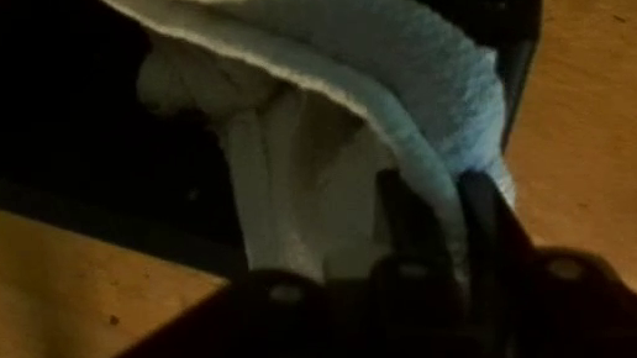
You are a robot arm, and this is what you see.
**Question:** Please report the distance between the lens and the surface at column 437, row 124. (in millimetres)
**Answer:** 156mm or so.

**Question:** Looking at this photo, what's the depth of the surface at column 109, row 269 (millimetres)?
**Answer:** It's about 424mm away.

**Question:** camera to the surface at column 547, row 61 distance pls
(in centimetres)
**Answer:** Around 30.9cm.

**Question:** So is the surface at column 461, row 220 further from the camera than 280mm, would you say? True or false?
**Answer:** false

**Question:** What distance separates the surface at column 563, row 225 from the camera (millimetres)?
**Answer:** Looks like 345mm.

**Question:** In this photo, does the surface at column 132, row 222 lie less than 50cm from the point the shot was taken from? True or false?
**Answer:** true

